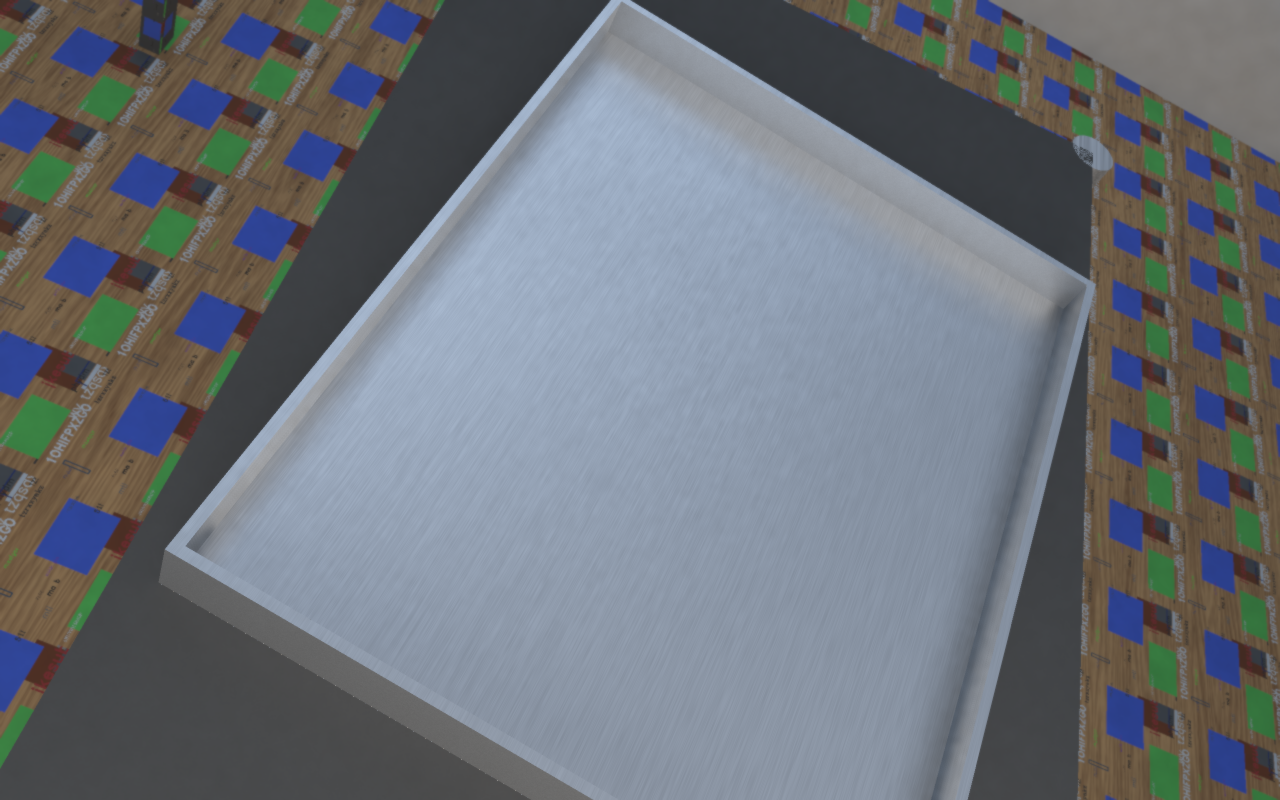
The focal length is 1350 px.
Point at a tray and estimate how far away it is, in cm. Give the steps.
Location: (666, 454)
Endpoints: (381, 283), (1001, 661)
Size in the image = √((1001 - 381)² + (661 - 283)²) = 726 px
Actual size ≈ 22.3 cm
Distance from the camera = focal length × actual size / size in the image = 1350 × 22.3 / 726 = 41.5 cm
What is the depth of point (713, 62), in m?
0.53
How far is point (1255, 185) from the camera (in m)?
3.36
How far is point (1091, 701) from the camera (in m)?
2.25
